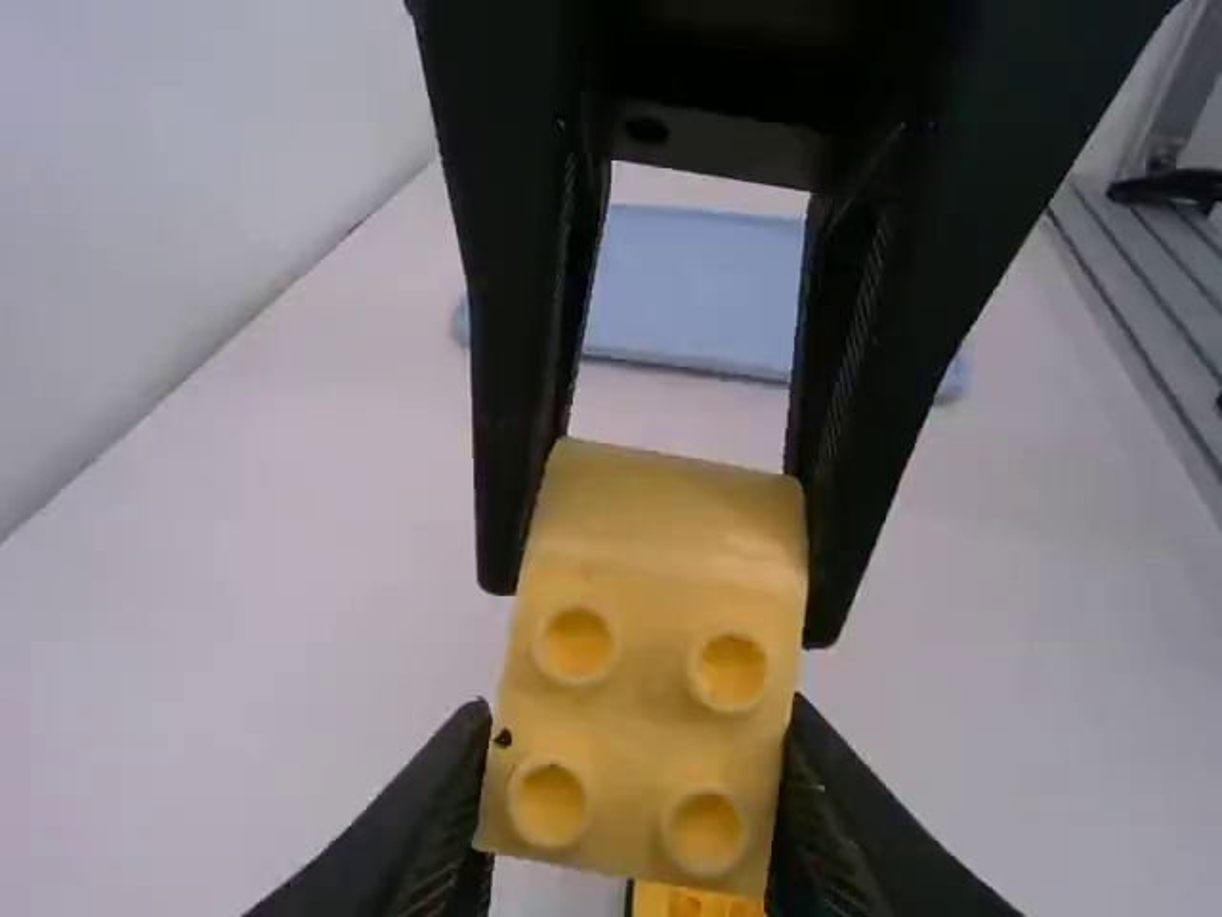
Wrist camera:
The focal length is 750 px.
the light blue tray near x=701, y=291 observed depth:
62.9 cm.
